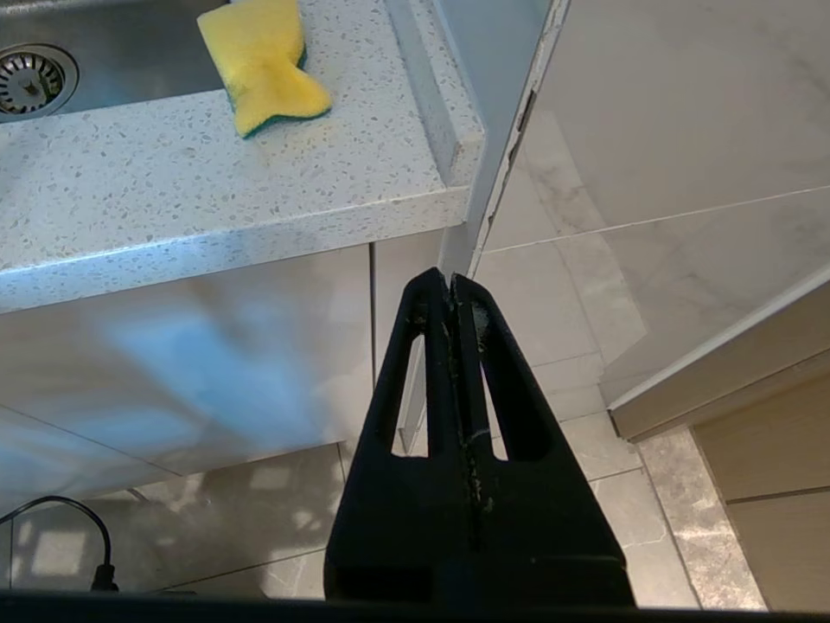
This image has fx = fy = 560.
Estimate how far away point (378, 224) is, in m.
0.313
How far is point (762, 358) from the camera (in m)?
0.708
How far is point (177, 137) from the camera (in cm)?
31.3
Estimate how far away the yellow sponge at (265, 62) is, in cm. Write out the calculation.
Physical size ~ 5.0 cm
Edge pixels: (221, 78), (304, 49)
Apparent size = sqrt((304 - 221)**2 + (78 - 49)**2) = 88 px
Distance from the camera = focal length * physical size / apparent size = 560 * 5.0 / 88 = 31.8 cm
